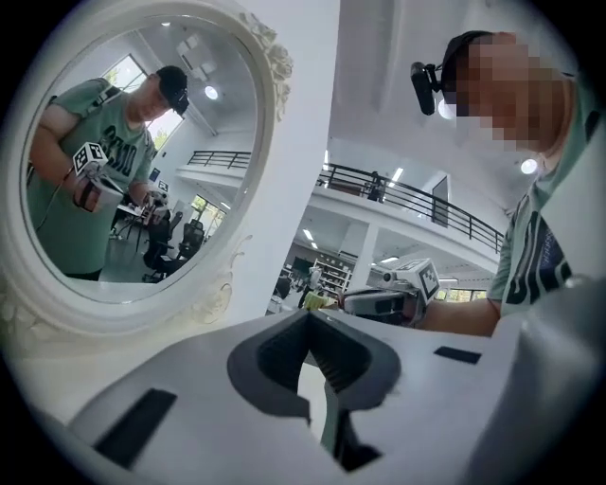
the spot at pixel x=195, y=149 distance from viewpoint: 3.69 m
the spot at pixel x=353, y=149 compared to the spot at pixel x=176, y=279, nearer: the spot at pixel x=176, y=279
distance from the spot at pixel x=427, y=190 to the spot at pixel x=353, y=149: 2.83 m
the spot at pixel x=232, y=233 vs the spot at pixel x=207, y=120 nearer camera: the spot at pixel x=232, y=233
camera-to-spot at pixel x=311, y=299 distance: 3.52 m
